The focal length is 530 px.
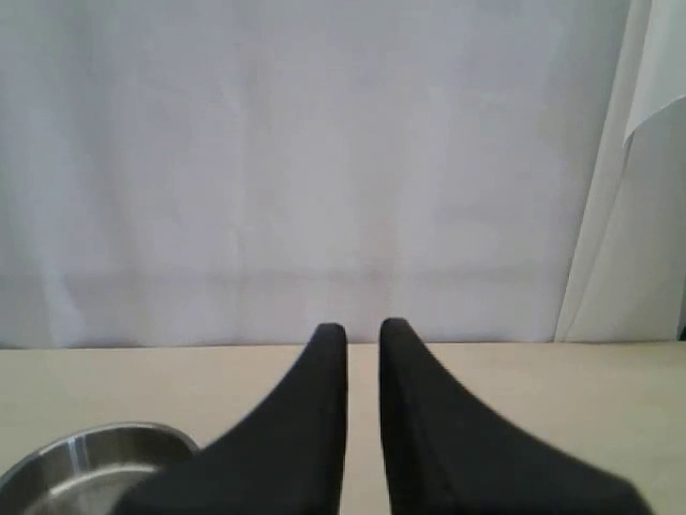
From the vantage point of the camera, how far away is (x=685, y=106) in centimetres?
65.2

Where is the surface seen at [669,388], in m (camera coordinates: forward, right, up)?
(0.686, 0.421, -0.196)

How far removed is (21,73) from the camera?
0.620 metres

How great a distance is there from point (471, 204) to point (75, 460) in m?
0.537

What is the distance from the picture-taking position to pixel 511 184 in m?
0.698

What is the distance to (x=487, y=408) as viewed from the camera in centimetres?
7.7

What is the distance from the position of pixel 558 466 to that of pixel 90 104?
688 millimetres

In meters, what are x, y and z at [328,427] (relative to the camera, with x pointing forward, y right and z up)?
(0.073, -0.002, -0.026)

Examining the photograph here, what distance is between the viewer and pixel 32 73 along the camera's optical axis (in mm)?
621

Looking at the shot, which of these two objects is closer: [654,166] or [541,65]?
[541,65]

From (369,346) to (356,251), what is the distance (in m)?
0.152

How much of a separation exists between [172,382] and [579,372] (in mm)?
541

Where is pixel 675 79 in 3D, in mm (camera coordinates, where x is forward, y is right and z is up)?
(592, 371, 174)

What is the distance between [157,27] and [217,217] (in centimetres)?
23.8

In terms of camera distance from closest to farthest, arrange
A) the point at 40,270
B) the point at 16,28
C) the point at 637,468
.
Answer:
the point at 637,468
the point at 16,28
the point at 40,270

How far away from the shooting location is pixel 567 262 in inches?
29.33

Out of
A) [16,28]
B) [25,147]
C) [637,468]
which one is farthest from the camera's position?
[25,147]

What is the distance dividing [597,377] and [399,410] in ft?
2.362

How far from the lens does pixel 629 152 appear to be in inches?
26.86

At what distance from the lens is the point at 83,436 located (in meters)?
0.514

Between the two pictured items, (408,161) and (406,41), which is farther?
(408,161)

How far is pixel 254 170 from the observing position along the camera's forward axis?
0.679m
